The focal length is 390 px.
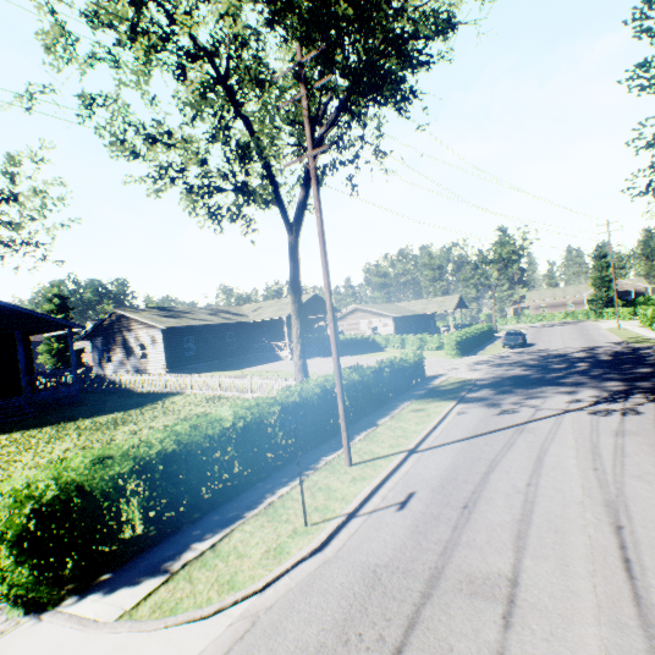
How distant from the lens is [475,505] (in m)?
8.14

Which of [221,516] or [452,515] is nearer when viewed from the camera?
[452,515]

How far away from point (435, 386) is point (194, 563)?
16776 mm

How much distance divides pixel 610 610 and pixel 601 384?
51.2 ft

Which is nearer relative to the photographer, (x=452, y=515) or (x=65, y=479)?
(x=65, y=479)

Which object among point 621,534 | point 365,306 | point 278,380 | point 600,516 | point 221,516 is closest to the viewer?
point 621,534

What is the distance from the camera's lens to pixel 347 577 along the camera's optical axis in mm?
6334

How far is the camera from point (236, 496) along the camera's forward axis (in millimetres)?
10022

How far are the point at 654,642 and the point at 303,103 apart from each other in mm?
12843

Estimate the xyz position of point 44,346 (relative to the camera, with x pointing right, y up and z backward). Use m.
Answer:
(-39.37, -2.73, -55.98)

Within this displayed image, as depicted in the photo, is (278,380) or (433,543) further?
(278,380)

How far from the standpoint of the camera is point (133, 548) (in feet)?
25.4

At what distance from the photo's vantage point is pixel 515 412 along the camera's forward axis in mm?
14806

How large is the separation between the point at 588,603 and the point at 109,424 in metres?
18.5

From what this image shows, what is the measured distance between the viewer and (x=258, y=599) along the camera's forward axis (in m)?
6.10

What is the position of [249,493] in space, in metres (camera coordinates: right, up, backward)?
(-1.99, -4.30, -10.14)

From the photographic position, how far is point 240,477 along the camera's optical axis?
34.8 ft

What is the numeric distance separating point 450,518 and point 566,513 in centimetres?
218

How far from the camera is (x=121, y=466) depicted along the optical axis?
781 centimetres

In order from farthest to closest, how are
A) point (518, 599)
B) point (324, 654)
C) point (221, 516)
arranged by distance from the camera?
point (221, 516) → point (518, 599) → point (324, 654)

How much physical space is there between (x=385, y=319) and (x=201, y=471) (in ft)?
139

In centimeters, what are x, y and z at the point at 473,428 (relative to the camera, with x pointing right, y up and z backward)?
(515, -356, -1351)

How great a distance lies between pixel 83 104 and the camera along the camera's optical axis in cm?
1505
